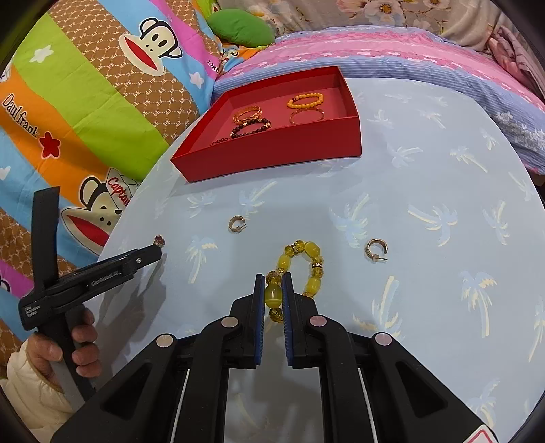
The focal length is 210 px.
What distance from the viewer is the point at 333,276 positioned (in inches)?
6.04

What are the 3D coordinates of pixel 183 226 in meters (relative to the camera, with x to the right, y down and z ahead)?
(-0.111, -0.003, 0.243)

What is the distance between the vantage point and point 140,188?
1.162ft

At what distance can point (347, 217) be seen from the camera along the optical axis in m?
0.177

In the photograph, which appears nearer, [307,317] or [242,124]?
[307,317]

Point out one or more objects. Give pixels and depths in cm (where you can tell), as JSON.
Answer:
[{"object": "red tray", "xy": [273, 155], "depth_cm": 22.9}, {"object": "yellow bracelet", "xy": [300, 269]}, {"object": "table", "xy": [426, 290], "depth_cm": 12.0}]

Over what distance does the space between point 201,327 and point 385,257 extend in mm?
164

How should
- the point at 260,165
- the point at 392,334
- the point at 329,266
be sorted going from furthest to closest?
the point at 260,165 → the point at 329,266 → the point at 392,334

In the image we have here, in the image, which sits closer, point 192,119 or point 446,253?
point 446,253

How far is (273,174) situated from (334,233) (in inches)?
4.19

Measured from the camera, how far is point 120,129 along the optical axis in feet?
1.054

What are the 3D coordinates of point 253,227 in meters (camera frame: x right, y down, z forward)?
(-0.019, -0.002, 0.206)

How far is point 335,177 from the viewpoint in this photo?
20.6cm

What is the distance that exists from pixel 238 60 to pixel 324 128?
28.48 inches

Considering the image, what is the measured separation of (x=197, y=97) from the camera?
0.467 m

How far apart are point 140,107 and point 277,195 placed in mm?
412

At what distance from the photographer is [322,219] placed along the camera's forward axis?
0.185 metres

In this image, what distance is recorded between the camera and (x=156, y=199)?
30.5cm
